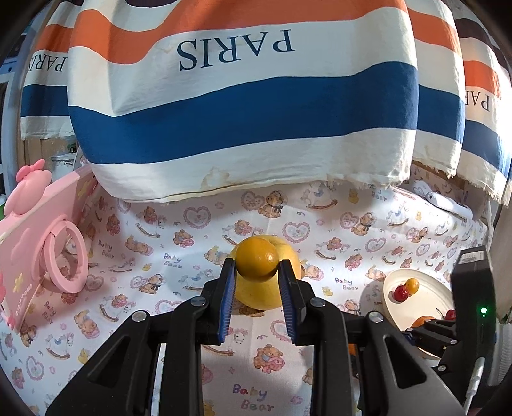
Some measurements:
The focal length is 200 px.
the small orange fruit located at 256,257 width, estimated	0.027 m
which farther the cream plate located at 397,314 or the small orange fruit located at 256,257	the cream plate
